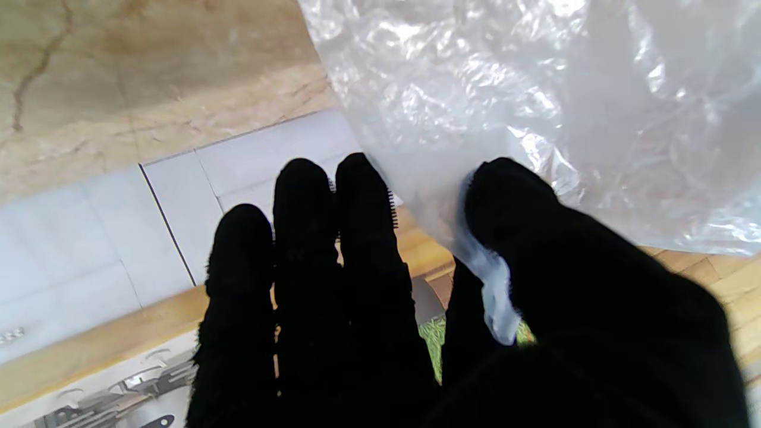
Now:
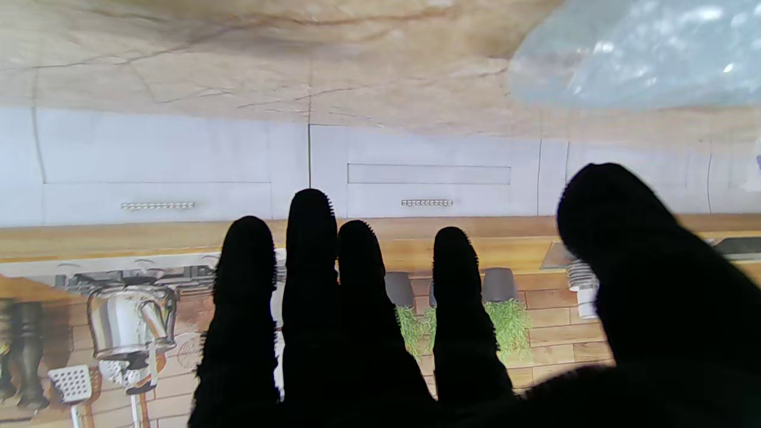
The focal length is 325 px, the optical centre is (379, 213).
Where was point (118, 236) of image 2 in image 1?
out of view
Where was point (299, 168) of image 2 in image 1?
[154, 227]
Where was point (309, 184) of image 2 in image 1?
[175, 243]
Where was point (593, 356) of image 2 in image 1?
hidden
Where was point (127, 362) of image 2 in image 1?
out of view
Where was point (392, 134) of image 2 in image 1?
[257, 138]
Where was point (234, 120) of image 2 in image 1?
[37, 201]
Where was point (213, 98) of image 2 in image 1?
out of view
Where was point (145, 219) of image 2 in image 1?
out of view
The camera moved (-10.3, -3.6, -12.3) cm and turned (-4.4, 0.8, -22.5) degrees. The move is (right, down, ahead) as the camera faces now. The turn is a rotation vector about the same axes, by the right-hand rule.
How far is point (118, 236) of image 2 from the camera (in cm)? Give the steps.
Match in image 1: out of view, so can't triangulate
Estimated depth ~ 38.5 cm
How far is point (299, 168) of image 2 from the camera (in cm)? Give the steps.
Match in image 1: (154, 227)
Lens distortion: small
With the camera's turn undone = (154, 227) rotated by (4.4, -0.8, 22.5) degrees = (162, 113)
Disparity in x = 162 - 299 = -137 px
Pixels from centre = 162 - 379 = -217 px
Depth = (focal length * move right - pixels from centre * move ahead) / disparity = (325 * (-10.3) - (-217) * (-12.3)) / (-137) = (-3347.5 - 2669.1) / (-137) = -6016.6 / (-137) = 43.9 cm
